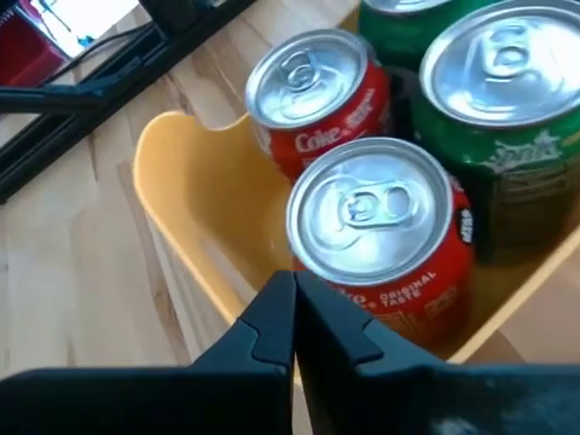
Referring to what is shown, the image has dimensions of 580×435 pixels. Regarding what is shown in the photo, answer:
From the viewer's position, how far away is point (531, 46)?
13.7cm

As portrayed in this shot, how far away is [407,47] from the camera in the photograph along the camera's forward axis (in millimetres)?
172

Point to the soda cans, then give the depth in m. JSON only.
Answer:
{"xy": [388, 236], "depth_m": 0.128}

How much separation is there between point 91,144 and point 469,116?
43.3 centimetres

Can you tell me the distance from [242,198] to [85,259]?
209mm

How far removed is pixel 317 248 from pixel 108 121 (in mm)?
410

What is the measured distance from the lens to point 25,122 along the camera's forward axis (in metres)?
0.526

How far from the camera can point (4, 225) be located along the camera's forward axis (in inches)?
17.57

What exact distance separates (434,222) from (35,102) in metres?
0.449

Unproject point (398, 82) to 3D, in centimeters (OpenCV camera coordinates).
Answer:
(4.9, -6.1, 18.3)

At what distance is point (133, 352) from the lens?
0.964 feet

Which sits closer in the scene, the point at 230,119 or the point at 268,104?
the point at 268,104

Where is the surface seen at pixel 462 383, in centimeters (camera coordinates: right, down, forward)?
(1.5, 1.5, 3.5)

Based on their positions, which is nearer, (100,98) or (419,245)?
(419,245)

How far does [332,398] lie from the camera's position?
0.069m

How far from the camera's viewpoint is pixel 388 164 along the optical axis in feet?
0.454

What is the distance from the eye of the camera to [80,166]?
436mm

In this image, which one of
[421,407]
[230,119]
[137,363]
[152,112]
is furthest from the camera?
[152,112]
